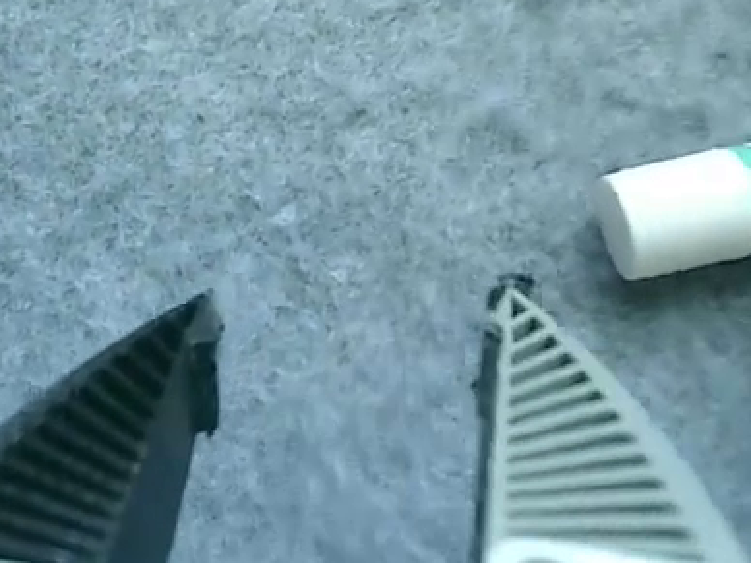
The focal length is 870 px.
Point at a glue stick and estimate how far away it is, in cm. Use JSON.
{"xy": [722, 204], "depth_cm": 15.3}
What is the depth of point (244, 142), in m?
0.192
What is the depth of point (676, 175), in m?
0.156
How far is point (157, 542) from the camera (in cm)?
10.1
